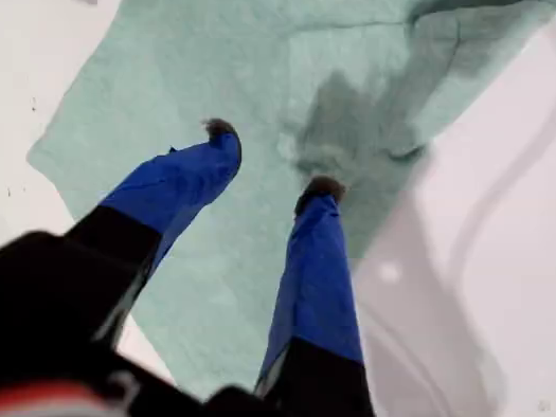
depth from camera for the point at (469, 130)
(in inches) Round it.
11 in.
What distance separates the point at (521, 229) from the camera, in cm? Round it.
Estimated at 28 cm.
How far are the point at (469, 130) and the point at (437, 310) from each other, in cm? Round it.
Straight line: 11 cm.
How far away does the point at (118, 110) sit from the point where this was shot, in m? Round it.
Maybe 0.39 m.
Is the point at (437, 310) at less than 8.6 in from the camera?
No.
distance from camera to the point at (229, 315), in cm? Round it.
The camera is 38 cm from the point at (229, 315).
